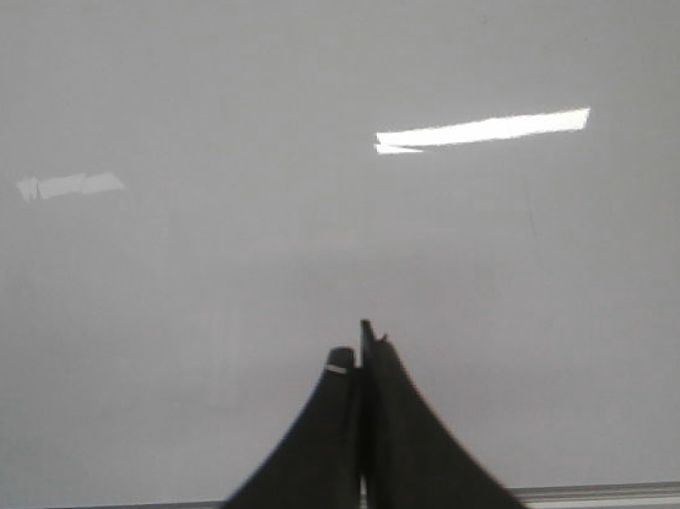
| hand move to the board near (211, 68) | left: 89 mm, up: 32 mm, forward: 272 mm |
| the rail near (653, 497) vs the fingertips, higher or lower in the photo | lower |
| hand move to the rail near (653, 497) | right: 159 mm, down: 184 mm, forward: 163 mm |
